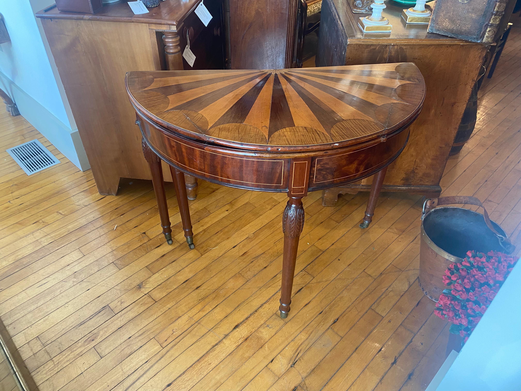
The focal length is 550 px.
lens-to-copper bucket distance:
2.10 m.
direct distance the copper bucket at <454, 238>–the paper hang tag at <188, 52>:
1.28 m.
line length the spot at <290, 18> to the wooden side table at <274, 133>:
0.97 m.
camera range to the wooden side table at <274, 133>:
1.53 m.
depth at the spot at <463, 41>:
2.01 m.
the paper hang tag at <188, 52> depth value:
2.23 m.
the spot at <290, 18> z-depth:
2.32 m.
